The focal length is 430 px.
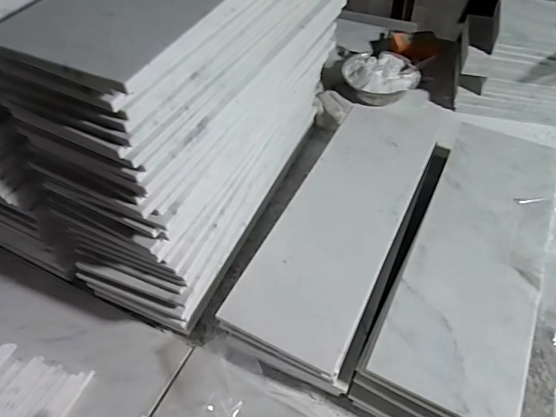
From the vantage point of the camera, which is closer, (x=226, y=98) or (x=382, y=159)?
(x=226, y=98)

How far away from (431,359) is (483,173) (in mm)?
316

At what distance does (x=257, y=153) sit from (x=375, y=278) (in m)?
0.229

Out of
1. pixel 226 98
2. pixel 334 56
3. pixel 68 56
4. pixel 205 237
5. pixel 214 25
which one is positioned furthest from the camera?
pixel 334 56

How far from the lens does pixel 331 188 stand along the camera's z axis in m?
0.643

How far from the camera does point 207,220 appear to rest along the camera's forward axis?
51.3cm

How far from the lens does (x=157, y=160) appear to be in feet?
1.291

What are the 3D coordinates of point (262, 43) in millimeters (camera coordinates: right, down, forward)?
(-18, -190, 495)

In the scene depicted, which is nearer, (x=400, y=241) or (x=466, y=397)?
(x=466, y=397)

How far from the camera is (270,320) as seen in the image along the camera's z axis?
0.518 meters

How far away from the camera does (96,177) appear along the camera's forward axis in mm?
410

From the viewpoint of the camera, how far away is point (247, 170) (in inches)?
22.40

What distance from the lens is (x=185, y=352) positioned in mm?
558

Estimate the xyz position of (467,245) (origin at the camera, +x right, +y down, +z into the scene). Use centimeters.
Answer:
(24.7, 4.8, 55.7)

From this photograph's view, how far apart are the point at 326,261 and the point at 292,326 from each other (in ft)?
0.330

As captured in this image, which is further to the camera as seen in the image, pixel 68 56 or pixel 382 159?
pixel 382 159

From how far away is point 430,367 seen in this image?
18.07 inches

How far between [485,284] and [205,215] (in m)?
0.350

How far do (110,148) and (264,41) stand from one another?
233 millimetres

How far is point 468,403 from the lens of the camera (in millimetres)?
434

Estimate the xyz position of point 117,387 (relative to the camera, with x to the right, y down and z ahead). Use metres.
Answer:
(-0.199, 0.221, 0.530)

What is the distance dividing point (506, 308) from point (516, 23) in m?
0.527

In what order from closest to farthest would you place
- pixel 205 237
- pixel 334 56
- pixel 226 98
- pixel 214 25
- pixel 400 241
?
pixel 214 25, pixel 226 98, pixel 205 237, pixel 400 241, pixel 334 56
